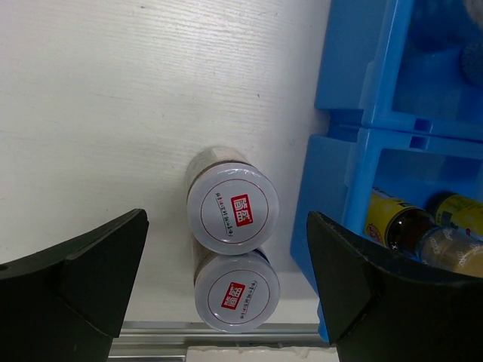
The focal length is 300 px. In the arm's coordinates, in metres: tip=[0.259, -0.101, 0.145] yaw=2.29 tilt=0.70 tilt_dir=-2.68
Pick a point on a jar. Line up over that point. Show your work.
Jar: pixel (232, 203)
Going straight down, the gripper lands at: (215, 198)
Gap right in the picture ~ 0.010 m
Gap up in the picture ~ -0.004 m
Picture right, in the arm's axes = (cos(yaw), sin(yaw)) = (cos(2.29), sin(2.29)) = (-0.659, 0.752)
Picture up, in the arm's axes = (-sin(yaw), cos(yaw)) = (-0.752, -0.659)
Move = gap right * picture right + gap up * picture up = 0.010 * (-0.659, 0.752) + (-0.004) * (-0.752, -0.659) = (-0.004, 0.010) m
Target = tip + move = (0.259, -0.101) + (-0.004, 0.010) = (0.255, -0.091) m
Length of the move = sqrt((-0.004)**2 + 0.010**2) = 0.011 m
Lined up before moving (within 0.02 m)? 0.011 < 0.02, so yes
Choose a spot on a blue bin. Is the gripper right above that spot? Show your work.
Blue bin: pixel (376, 87)
Going straight down, the gripper lands at: (215, 198)
Gap right in the picture ~ 0.093 m
Gap up in the picture ~ 0.066 m
Picture right, in the arm's axes = (cos(yaw), sin(yaw)) = (cos(2.29), sin(2.29)) = (-0.659, 0.752)
Picture up, in the arm's axes = (-sin(yaw), cos(yaw)) = (-0.752, -0.659)
Move = gap right * picture right + gap up * picture up = 0.093 * (-0.659, 0.752) + 0.066 * (-0.752, -0.659) = (-0.111, 0.026) m
Target = tip + move = (0.259, -0.101) + (-0.111, 0.026) = (0.148, -0.075) m
Length of the move = sqrt((-0.111)**2 + 0.026**2) = 0.114 m
Lined up (within 0.02 m)? 0.114 >= 0.02, so no
